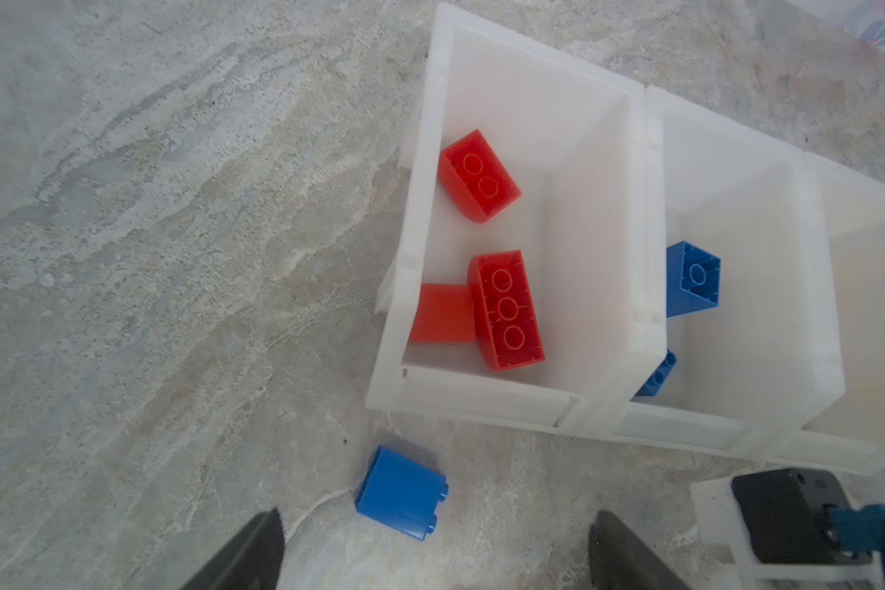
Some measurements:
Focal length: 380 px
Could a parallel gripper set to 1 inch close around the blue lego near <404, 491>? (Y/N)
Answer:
N
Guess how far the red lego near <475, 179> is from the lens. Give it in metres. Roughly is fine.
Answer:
0.24 metres
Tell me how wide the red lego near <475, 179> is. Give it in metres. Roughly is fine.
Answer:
0.04 metres
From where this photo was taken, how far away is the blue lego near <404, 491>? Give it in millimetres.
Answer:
195 millimetres
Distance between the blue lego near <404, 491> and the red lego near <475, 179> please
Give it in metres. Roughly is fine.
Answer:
0.17 metres
